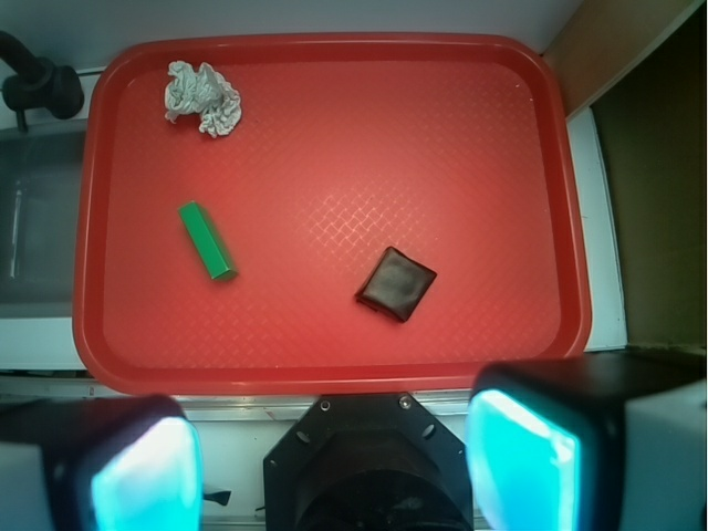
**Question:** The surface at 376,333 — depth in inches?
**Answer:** 12.0 inches

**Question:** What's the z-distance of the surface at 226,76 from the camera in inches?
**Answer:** 13.1 inches

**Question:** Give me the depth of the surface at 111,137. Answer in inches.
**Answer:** 12.6 inches

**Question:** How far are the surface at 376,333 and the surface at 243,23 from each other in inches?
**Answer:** 11.8 inches

